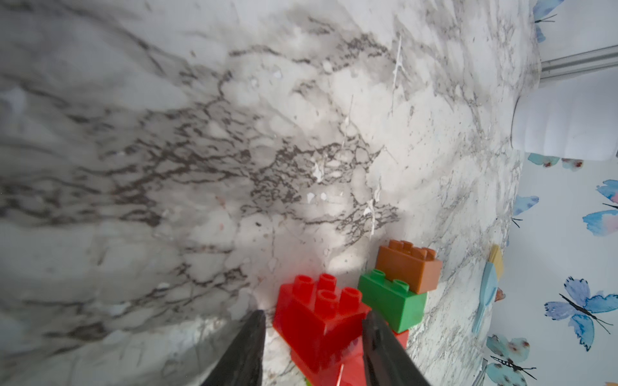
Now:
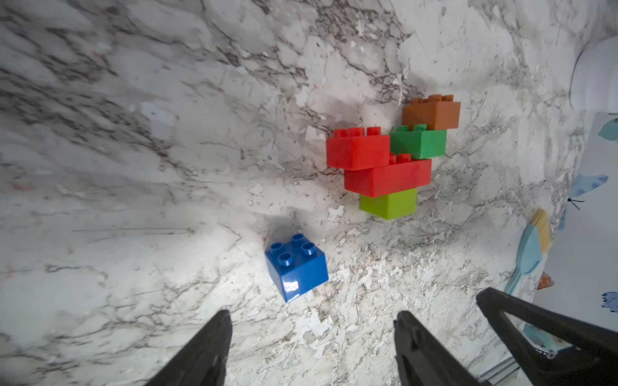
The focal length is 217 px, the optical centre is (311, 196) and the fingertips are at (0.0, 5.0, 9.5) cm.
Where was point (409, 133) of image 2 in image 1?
[389, 289]
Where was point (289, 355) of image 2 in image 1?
out of view
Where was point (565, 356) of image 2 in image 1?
out of view
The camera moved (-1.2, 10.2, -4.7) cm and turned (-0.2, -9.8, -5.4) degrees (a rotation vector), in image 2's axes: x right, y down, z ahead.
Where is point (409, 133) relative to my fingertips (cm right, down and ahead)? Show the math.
Same point in image 1: (389, 289)
Lens distortion: small
With the camera's turn undone = (389, 289) rotated by (0.2, 9.8, 5.4) degrees = (424, 305)
Shift in y = 305 - 133 = 172 px
Pixels from centre = 305 - 196 = 109 px
Depth = (focal length * move down - pixels from centre * move ahead) / shift = (217 * 10.2 - 109 * (-4.7)) / 172 = (2213.4 - (-512.3)) / 172 = 2725.7 / 172 = 15.8 cm
Right of the camera ≈ 7.2 cm
Down from the camera ≈ -4.3 cm
Offset = (right, down, depth) - fingertips = (7.2, -4.3, 15.8) - (0.0, 5.0, 9.5) = (7.2, -9.3, 6.3) cm
If I closed now, would that point be between the fingertips? no
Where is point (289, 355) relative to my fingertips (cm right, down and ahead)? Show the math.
Same point in image 1: out of view, so can't triangulate
Depth by eye ≈ 18.1 cm
Right of the camera ≈ -1.8 cm
Down from the camera ≈ 12.4 cm
Offset = (right, down, depth) - fingertips = (-1.8, 12.4, 18.1) - (0.0, 5.0, 9.5) = (-1.8, 7.4, 8.6) cm
If I closed now, would that point be between the fingertips? no
